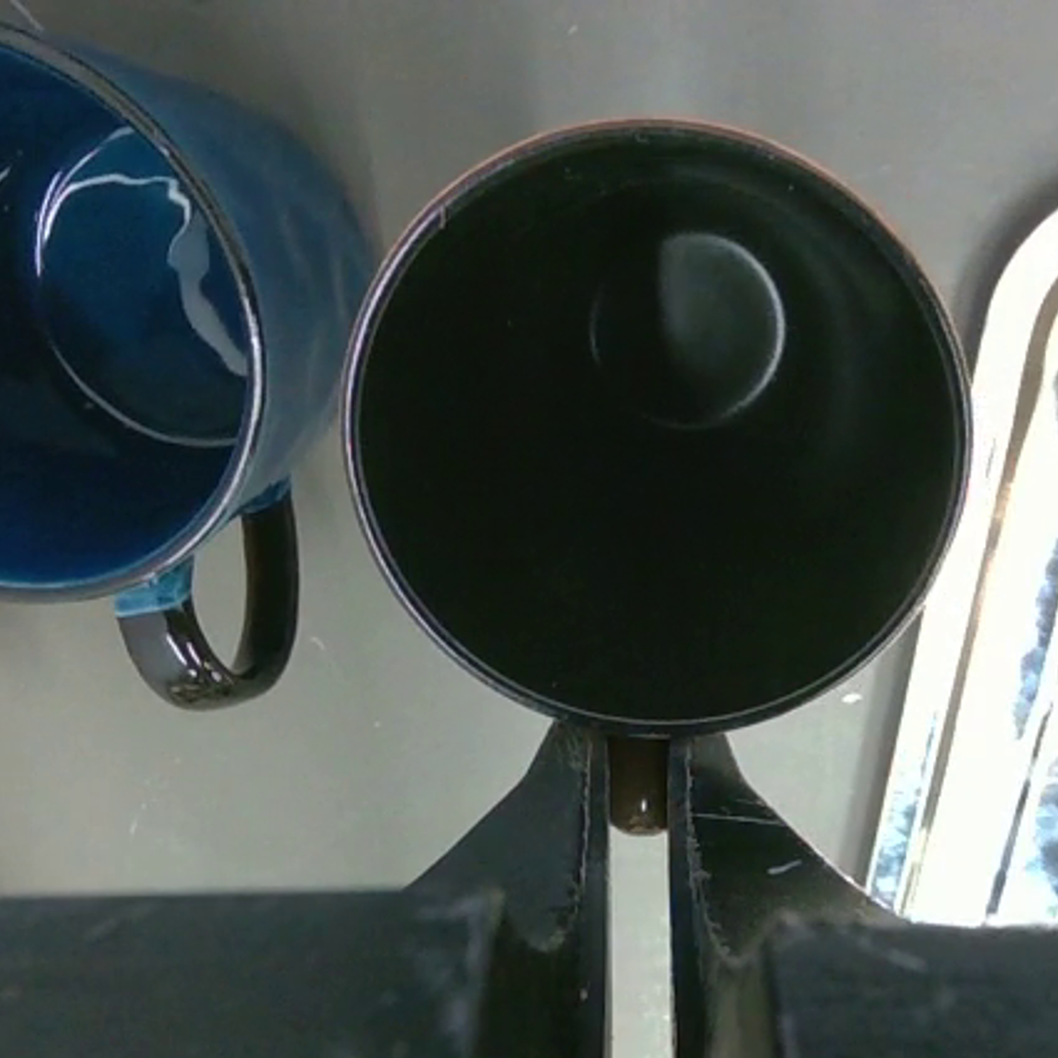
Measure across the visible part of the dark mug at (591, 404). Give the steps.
Physical size ≈ 6.7 cm
Edges: (361, 318), (947, 537)
Size in pixels = √((947 - 361)² + (537 - 318)²) = 626 px
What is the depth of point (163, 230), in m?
0.22
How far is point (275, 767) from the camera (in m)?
0.27
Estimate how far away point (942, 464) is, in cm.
11.0
